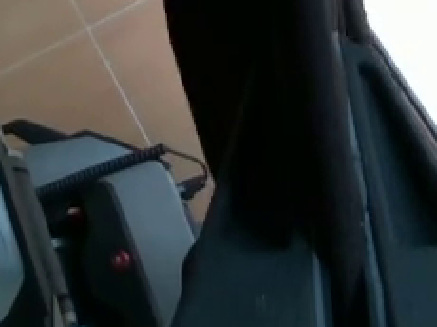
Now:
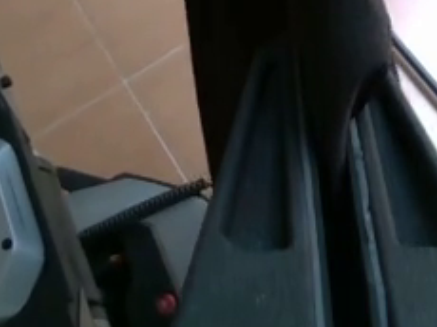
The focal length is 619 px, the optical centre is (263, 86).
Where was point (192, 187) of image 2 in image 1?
[151, 151]
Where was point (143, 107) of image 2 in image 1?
[105, 57]
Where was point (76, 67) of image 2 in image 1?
[39, 10]
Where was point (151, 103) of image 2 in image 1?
[113, 53]
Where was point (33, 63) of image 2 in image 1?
out of view
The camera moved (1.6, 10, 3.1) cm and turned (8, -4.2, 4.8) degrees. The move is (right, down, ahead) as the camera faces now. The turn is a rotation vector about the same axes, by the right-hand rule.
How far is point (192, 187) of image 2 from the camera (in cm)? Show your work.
In image 1: (151, 151)
Lens distortion: small
Corrected for the turn = (151, 151) rotated by (-8, 4.2, -4.8) degrees = (205, 247)
Shift in y = 247 - 187 = 60 px
Pixels from centre = 247 - 86 = 161 px
Depth = (focal length * move down - pixels from centre * move ahead) / shift = (619 * 10 - 161 * 3.1) / 60 = (6190 - 499.1) / 60 = 5690.9 / 60 = 94.8 cm
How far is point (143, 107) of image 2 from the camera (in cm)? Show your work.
In image 1: (105, 57)
Lens distortion: small
Corrected for the turn = (105, 57) rotated by (-8, 4.2, -4.8) degrees = (154, 155)
Shift in y = 155 - 107 = 48 px
Pixels from centre = 155 - 86 = 69 px
Depth = (focal length * move down - pixels from centre * move ahead) / shift = (619 * 10 - 69 * 3.1) / 48 = (6190 - 213.9) / 48 = 5976.1 / 48 = 124.5 cm
